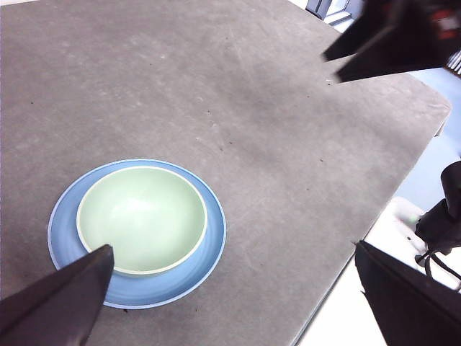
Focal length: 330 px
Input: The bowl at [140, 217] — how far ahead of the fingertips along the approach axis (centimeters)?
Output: 26.7 centimeters
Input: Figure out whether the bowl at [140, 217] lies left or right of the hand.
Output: left
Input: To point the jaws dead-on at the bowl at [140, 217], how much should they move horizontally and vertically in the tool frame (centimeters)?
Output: left by 12.2 centimeters / down by 12.8 centimeters
